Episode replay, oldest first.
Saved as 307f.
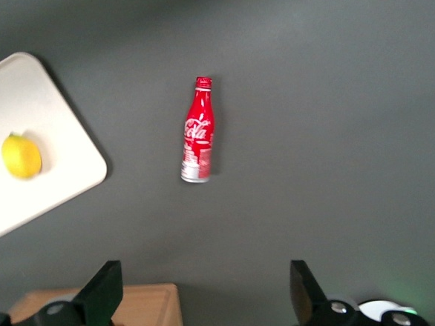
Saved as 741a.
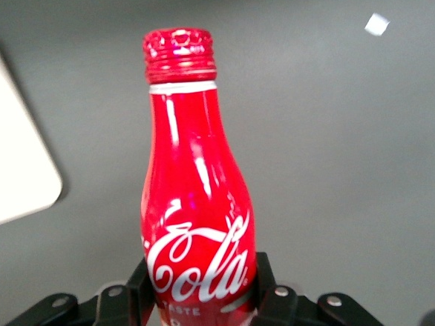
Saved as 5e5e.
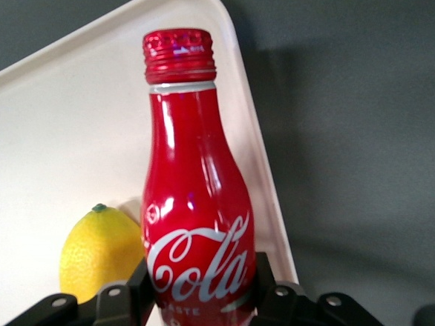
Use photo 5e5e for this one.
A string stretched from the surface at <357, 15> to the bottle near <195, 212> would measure 12.1 centimetres.
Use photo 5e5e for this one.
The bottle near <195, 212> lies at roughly 10.9 centimetres from the camera.
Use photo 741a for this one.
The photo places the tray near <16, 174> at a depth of 42.0 centimetres.
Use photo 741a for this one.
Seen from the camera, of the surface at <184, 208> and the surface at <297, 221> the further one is the surface at <297, 221>.
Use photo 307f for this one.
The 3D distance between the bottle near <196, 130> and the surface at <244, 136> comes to 9.2 centimetres.
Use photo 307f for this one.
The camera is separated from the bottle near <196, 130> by 48.5 centimetres.
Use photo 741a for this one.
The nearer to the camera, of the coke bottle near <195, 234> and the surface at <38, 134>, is the coke bottle near <195, 234>.
